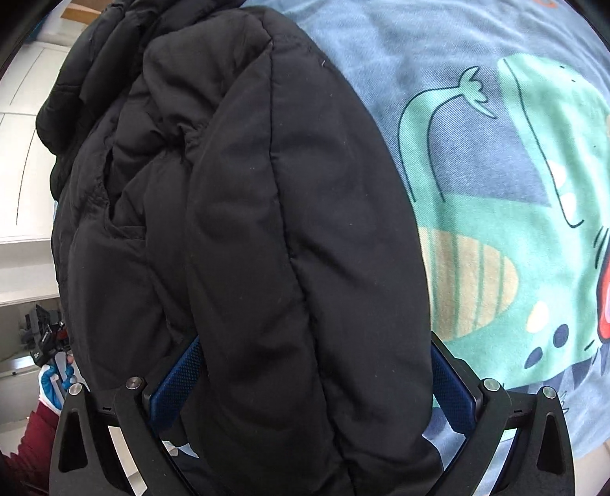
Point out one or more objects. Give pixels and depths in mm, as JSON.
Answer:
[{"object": "bedspread", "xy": [504, 189], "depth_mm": 73}, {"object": "jacket", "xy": [268, 228], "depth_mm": 66}]

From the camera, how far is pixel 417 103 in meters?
0.085

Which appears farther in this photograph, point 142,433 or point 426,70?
point 426,70

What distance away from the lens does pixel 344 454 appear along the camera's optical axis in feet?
0.200

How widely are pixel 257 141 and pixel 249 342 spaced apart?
5.9cm

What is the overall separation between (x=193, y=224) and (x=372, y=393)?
0.076 meters

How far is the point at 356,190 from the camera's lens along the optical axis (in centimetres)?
6.9

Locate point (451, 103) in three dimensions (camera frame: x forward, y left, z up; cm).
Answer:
(7.8, -6.3, 6.4)

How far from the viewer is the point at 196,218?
7.0cm

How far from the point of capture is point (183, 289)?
100 millimetres

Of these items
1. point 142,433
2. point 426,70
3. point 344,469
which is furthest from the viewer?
point 426,70

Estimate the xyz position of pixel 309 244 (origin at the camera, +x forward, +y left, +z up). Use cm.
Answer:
(6.7, -0.1, 0.1)

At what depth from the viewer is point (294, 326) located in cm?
6.7

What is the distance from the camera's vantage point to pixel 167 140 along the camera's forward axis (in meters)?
0.099

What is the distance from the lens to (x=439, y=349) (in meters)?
0.080

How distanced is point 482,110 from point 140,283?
0.609 ft

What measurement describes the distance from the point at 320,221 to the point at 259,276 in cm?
2.2

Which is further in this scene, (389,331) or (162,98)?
(162,98)
